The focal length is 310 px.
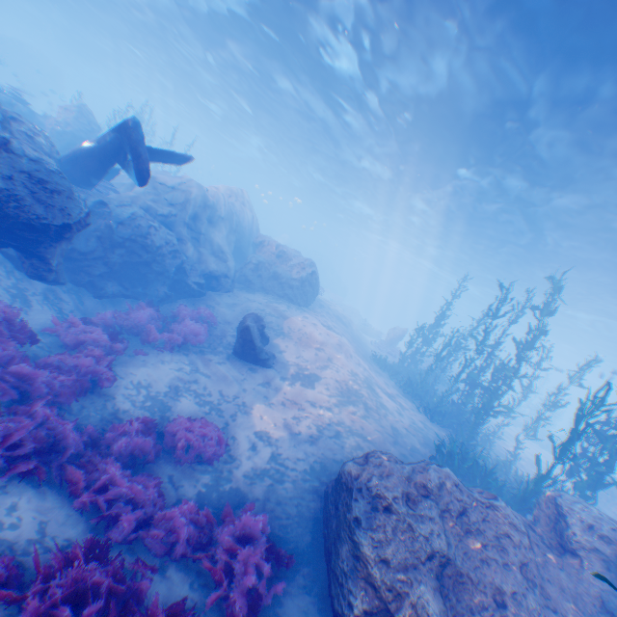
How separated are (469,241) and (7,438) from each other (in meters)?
31.7

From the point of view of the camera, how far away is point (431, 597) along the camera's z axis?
4738 mm

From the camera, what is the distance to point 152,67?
105 ft

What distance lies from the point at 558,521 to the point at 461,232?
2511 centimetres

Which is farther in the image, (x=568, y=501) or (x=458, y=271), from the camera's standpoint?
(x=458, y=271)

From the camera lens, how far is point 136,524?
534 cm

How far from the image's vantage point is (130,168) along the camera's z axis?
9.75m

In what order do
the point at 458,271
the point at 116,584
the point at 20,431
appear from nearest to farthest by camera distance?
the point at 116,584, the point at 20,431, the point at 458,271

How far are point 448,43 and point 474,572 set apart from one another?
1562cm

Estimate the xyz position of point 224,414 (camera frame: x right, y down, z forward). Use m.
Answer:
(-2.47, 3.09, 9.02)

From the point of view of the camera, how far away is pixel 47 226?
7.34m

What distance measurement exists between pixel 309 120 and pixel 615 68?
1826 centimetres

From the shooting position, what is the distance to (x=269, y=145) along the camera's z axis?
34750mm

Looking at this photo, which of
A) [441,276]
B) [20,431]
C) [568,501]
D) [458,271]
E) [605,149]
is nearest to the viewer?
[20,431]

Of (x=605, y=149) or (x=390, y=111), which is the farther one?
(x=390, y=111)

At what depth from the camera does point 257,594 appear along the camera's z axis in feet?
15.2

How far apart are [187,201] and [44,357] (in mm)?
9852

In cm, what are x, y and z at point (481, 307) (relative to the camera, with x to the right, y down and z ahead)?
(3059, -26, 5453)

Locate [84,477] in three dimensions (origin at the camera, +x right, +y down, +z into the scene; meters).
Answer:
(-3.79, 2.86, 5.21)

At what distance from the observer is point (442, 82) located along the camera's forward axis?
13.1 meters

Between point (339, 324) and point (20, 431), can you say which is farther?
point (339, 324)

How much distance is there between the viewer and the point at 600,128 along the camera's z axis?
1109cm

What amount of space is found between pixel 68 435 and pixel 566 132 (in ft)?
60.0
